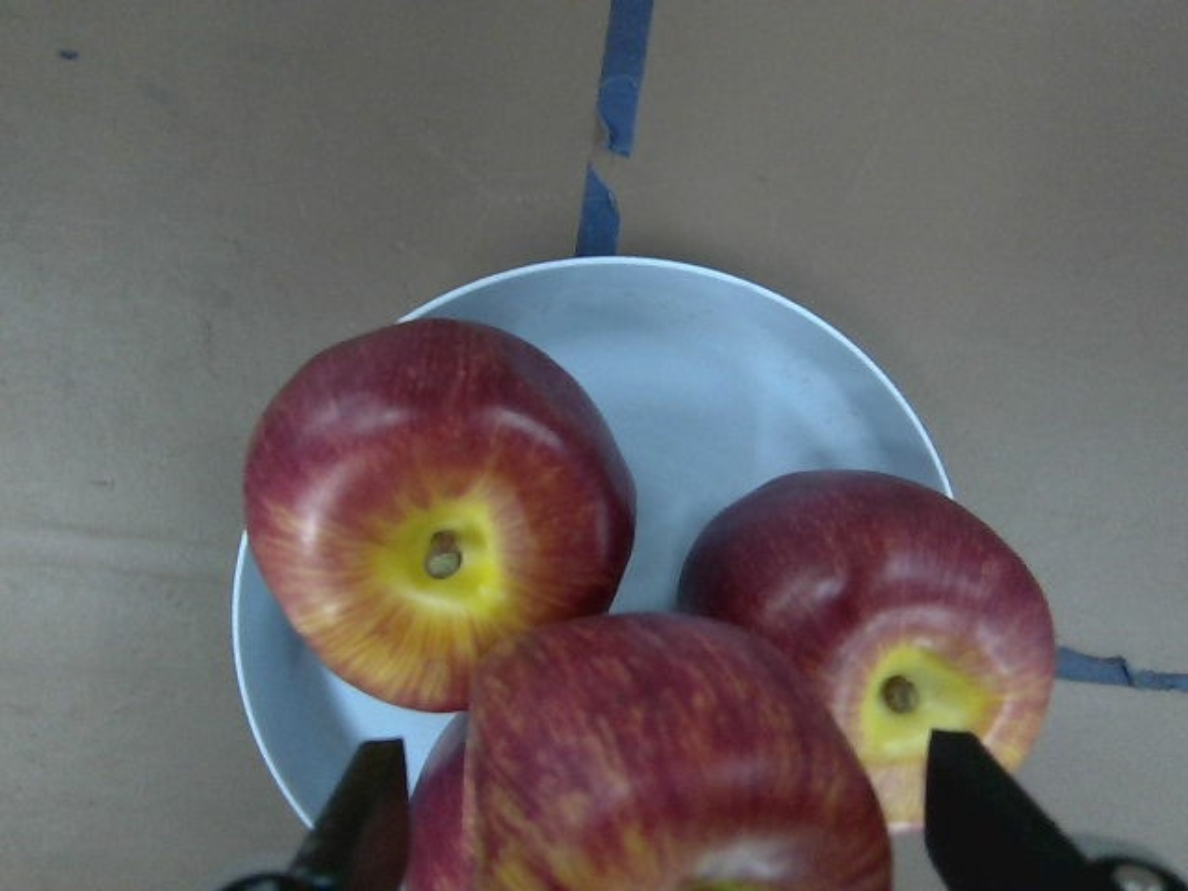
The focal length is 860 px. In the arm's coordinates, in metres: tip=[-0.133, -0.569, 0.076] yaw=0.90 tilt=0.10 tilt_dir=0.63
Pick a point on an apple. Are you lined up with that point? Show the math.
Apple: pixel (669, 745)
Going straight down, the gripper lands at: (617, 623)
Offset right in the picture: about -0.005 m (measured in the arm's xy plane; from this camera angle, the point appears right of the landing spot)
Offset up in the picture: about 0.024 m (measured in the arm's xy plane; from this camera angle, the point appears below the landing spot)
Picture right, in the arm's axes = (cos(yaw), sin(yaw)) = (cos(0.90), sin(0.90)) = (0.622, 0.783)
Picture up, in the arm's axes = (-sin(yaw), cos(yaw)) = (-0.783, 0.622)
Move = offset right * picture right + offset up * picture up = -0.005 * (0.622, 0.783) + 0.024 * (-0.783, 0.622) = (-0.022, 0.011) m
Target = tip + move = (-0.133, -0.569) + (-0.022, 0.011) = (-0.155, -0.558) m
Length of the move = sqrt((-0.022)^2 + 0.011^2) = 0.025 m
Lined up (within 0.02 m)? 0.025 >= 0.02, so no
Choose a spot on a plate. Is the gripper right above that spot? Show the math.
Plate: pixel (724, 372)
Going straight down, the gripper lands at: (617, 623)
Offset right in the picture: about 0.028 m
Offset up in the picture: about 0.068 m
Picture right, in the arm's axes = (cos(yaw), sin(yaw)) = (cos(0.90), sin(0.90)) = (0.622, 0.783)
Picture up, in the arm's axes = (-sin(yaw), cos(yaw)) = (-0.783, 0.622)
Move = offset right * picture right + offset up * picture up = 0.028 * (0.622, 0.783) + 0.068 * (-0.783, 0.622) = (-0.036, 0.064) m
Target = tip + move = (-0.133, -0.569) + (-0.036, 0.064) = (-0.169, -0.505) m
Length of the move = sqrt((-0.036)^2 + 0.064^2) = 0.073 m
Lined up (within 0.02 m)? 0.073 >= 0.02, so no
